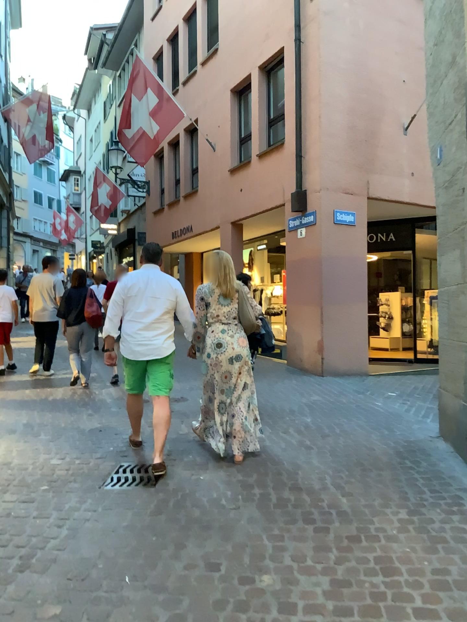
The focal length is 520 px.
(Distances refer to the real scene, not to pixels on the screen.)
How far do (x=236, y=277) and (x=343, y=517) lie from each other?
2006mm

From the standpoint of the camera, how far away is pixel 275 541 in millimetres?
2740

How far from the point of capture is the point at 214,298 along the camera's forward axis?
4.17m

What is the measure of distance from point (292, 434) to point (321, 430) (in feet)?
1.00

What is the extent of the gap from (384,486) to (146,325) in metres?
2.04

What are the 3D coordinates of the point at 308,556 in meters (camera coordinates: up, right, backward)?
(-1.26, 0.38, -2.59)

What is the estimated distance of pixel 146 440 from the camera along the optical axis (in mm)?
4023

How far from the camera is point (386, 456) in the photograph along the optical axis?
4039 mm

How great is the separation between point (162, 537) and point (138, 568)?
0.32 metres

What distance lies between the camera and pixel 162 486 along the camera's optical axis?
11.7 feet

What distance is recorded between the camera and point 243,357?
162 inches

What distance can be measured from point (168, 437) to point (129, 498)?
4.33 feet

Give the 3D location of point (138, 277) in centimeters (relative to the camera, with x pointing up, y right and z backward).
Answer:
(21, -73, -405)

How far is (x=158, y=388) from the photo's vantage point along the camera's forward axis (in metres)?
3.99

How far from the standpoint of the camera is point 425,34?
4.28 meters

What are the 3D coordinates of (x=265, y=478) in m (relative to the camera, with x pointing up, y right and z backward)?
(-1.23, 0.23, -3.66)

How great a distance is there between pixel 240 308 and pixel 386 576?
7.39 ft

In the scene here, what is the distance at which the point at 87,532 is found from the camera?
9.55ft
